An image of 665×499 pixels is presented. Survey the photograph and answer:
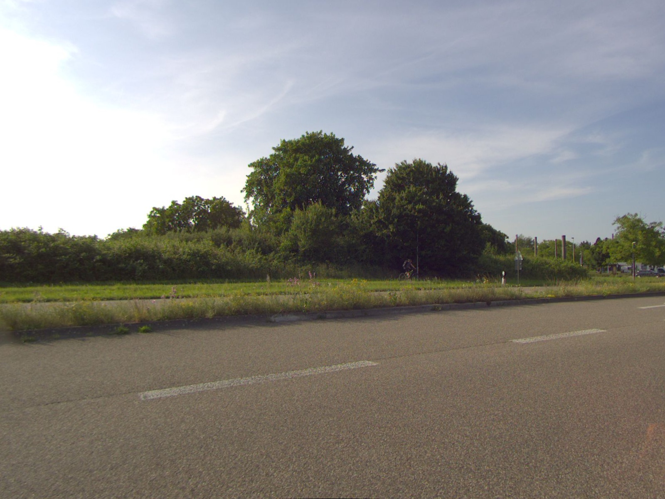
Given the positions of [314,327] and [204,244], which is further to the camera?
[204,244]

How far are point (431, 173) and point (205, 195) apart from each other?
121 ft

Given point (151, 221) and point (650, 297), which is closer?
point (650, 297)

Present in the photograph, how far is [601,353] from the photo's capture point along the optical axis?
617 centimetres

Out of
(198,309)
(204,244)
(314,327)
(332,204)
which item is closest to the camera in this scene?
(314,327)

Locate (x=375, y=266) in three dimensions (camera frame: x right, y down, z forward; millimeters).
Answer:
(3587, 1335, 34223)

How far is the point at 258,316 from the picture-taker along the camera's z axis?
882cm

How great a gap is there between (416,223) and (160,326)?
2792cm

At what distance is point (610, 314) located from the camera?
10.2 m

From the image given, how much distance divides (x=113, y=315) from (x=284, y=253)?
25.7 meters

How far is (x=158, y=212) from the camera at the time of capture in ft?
191

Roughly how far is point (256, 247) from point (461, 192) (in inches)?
716

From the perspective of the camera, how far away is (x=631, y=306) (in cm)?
1215

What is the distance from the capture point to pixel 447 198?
122 feet

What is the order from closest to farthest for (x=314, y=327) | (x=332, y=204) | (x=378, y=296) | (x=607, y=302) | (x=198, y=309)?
(x=314, y=327) → (x=198, y=309) → (x=378, y=296) → (x=607, y=302) → (x=332, y=204)

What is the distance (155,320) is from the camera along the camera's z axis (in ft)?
25.8

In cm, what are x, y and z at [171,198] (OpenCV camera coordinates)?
(-2325, -703, 5927)

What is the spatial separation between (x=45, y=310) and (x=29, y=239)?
19487 millimetres

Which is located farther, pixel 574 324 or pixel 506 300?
pixel 506 300

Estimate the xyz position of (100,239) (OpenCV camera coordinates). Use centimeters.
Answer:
(-1467, -62, 2606)

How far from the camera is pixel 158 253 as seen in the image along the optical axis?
27.3 metres

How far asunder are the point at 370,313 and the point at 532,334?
363 centimetres

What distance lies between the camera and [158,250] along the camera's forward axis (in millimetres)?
27551
